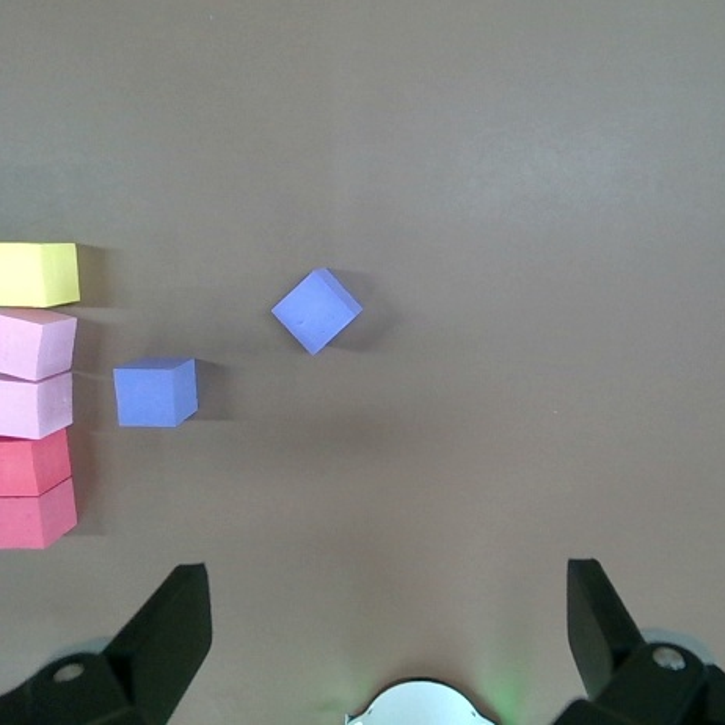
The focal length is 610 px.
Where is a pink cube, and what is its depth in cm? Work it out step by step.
Pixel: (19, 521)
Edges: (27, 498), (39, 548)
Apparent span = √((39 − 27)² + (548 − 498)²) = 51 px
True span ≈ 5.7 cm
Distance from the camera = focal length × true span ÷ apparent span = 610 × 5.7 ÷ 51 = 68.2 cm
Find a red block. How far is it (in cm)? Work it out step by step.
Pixel: (14, 466)
Edges: (21, 440), (28, 496)
Apparent span = √((28 − 21)² + (496 − 440)²) = 56 px
True span ≈ 6.2 cm
Distance from the camera = focal length × true span ÷ apparent span = 610 × 6.2 ÷ 56 = 67.5 cm
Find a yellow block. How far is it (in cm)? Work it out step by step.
Pixel: (22, 273)
Edges: (29, 244), (29, 306)
Apparent span = 306 − 244 = 62 px
True span ≈ 6.2 cm
Distance from the camera = focal length × true span ÷ apparent span = 610 × 6.2 ÷ 62 = 61.0 cm
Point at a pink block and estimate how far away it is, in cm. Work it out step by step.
Pixel: (14, 407)
Edges: (25, 382), (25, 438)
Apparent span = 438 − 382 = 56 px
True span ≈ 6.0 cm
Distance from the camera = focal length × true span ÷ apparent span = 610 × 6.0 ÷ 56 = 65.4 cm
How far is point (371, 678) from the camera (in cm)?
73.4
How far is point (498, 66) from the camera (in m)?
0.602
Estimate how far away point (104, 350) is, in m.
0.666
